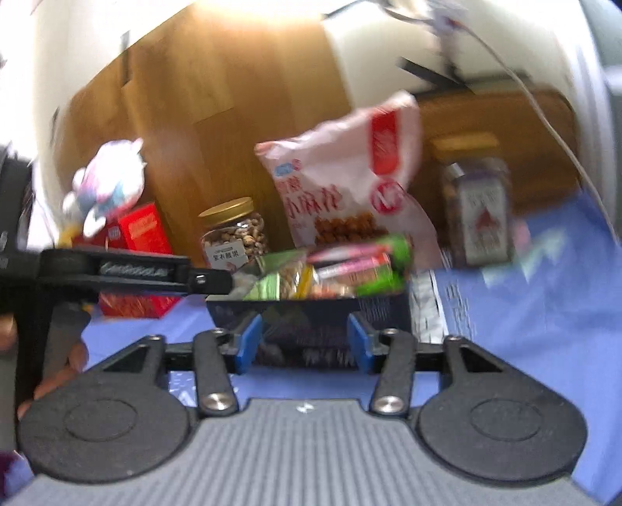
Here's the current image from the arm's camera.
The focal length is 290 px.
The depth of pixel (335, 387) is 230mm.
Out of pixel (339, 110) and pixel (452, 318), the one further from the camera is pixel (339, 110).
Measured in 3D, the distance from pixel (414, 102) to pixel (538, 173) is 244mm.
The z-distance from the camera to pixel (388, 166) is 350mm.
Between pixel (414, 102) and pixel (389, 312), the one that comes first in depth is pixel (389, 312).
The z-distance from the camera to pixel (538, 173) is 341mm.
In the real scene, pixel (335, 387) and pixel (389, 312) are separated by 82mm, point to point.
